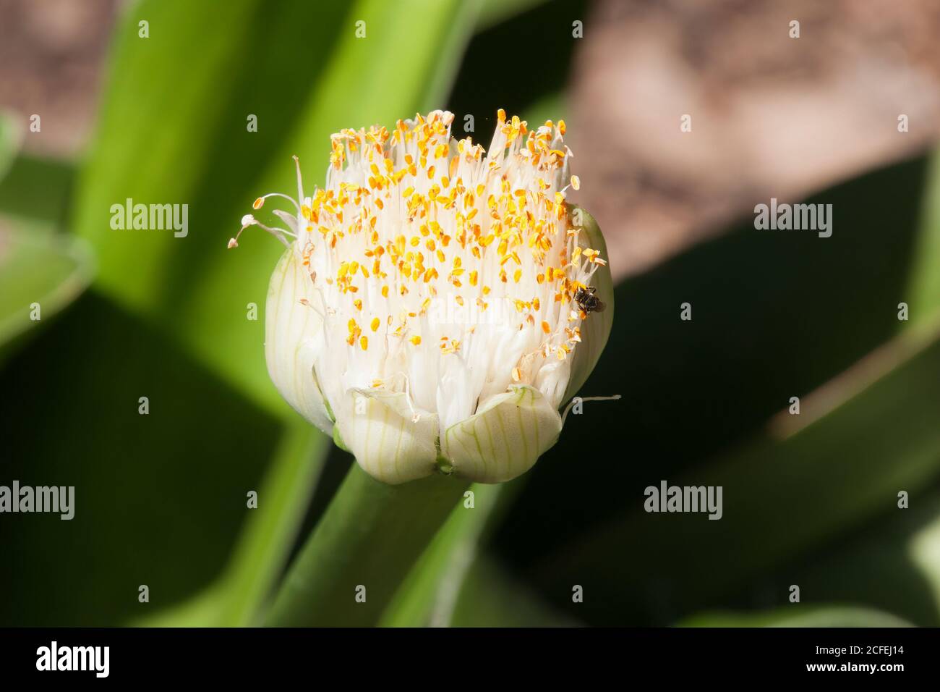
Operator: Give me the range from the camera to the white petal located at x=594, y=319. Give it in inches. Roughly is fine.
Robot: I'd estimate 8 inches.
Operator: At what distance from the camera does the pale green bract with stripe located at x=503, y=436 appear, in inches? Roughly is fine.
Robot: 7 inches, roughly.
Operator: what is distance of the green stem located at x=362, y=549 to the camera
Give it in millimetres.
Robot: Close to 213 millimetres.
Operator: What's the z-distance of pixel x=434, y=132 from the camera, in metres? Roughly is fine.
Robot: Its depth is about 0.21 metres.
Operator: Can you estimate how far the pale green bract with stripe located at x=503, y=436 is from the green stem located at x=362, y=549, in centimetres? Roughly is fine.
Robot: Around 4 centimetres.
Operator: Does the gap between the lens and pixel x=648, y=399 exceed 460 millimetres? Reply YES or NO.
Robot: NO
